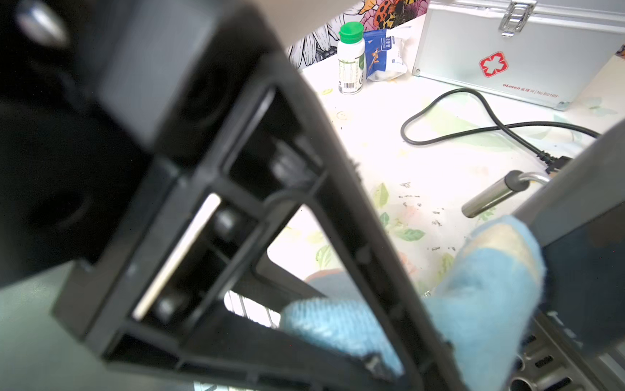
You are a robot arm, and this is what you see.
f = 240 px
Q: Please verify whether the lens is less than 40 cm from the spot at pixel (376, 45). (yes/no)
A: no
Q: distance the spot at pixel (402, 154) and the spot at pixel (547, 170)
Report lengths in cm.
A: It comes to 19.2 cm.
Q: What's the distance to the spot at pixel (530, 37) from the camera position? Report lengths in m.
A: That's 0.399 m.
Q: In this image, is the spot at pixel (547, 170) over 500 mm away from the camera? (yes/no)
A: no
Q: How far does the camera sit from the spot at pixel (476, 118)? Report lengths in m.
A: Maybe 0.442 m.
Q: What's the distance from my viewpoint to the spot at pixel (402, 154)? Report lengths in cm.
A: It's about 42.3 cm away.
